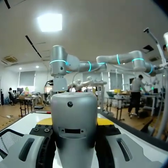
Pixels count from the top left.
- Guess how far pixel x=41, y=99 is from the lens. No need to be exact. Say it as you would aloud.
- three hundred sixteen centimetres
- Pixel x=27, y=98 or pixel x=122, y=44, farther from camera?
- pixel x=122, y=44
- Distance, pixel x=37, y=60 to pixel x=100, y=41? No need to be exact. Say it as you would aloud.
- three hundred twenty-nine centimetres
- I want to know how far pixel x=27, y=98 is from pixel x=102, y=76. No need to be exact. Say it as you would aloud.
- four hundred ninety-eight centimetres
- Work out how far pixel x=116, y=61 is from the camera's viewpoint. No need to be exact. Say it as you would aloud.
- sixty-five centimetres
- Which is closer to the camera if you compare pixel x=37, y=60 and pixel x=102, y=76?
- pixel x=37, y=60
